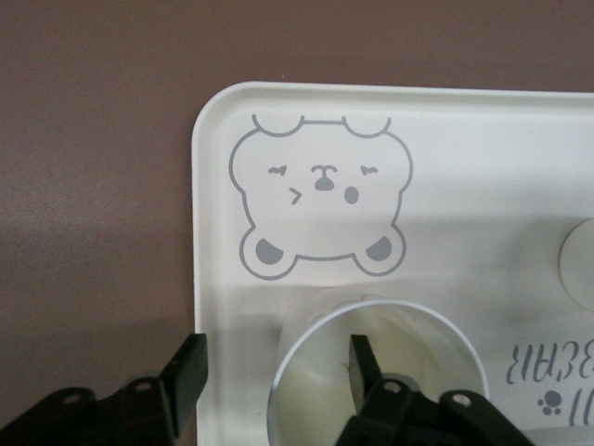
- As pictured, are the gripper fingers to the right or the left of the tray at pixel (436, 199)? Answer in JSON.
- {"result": "left"}
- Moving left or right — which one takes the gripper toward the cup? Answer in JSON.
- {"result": "right"}
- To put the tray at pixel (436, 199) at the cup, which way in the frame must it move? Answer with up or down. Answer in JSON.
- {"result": "down"}
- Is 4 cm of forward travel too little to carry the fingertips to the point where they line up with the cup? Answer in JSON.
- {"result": false}
